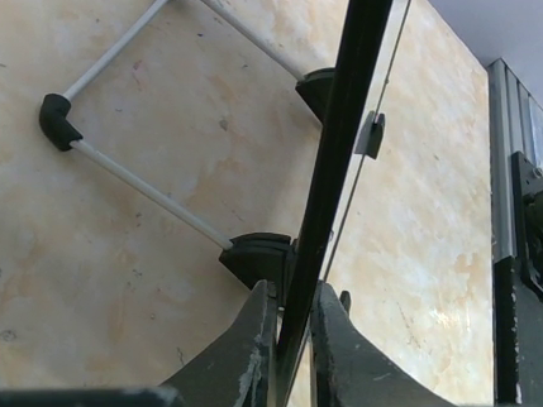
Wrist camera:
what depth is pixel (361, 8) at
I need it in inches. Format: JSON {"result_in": 3.0}
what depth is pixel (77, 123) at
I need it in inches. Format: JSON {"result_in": 9.7}
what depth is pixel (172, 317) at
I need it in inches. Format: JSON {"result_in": 9.2}
